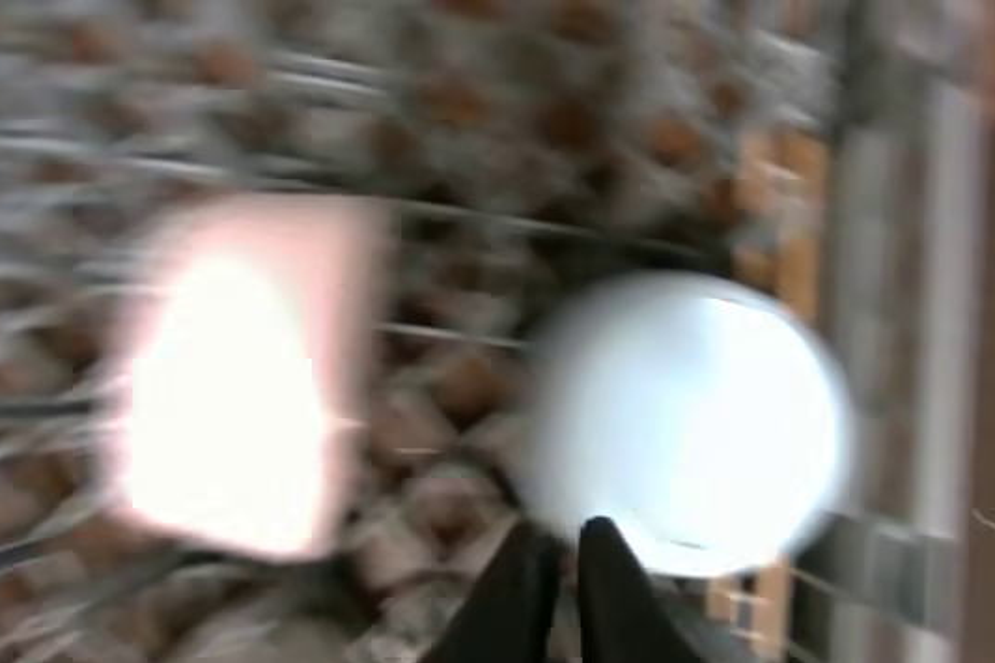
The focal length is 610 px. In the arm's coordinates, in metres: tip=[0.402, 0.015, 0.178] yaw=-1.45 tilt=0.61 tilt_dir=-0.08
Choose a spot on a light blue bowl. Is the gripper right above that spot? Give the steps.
Light blue bowl: pixel (680, 421)
Where the gripper would land: (497, 468)
Offset right in the picture ≈ 0.052 m
Offset up in the picture ≈ 0.021 m
Picture right, in the arm's axes = (cos(yaw), sin(yaw)) = (cos(-1.45), sin(-1.45)) = (0.121, -0.993)
Picture up, in the arm's axes = (-sin(yaw), cos(yaw)) = (0.993, 0.121)
Move = offset right · picture right + offset up · picture up = 0.052 · (0.121, -0.993) + 0.021 · (0.993, 0.121) = (0.027, -0.049) m
Goal = tip + move = (0.402, 0.015) + (0.027, -0.049) = (0.429, -0.034) m
Distance to move = √(0.027² + (-0.049)²) = 0.056 m
Lined up (within 0.02 m)? 0.056 ≥ 0.02, so no
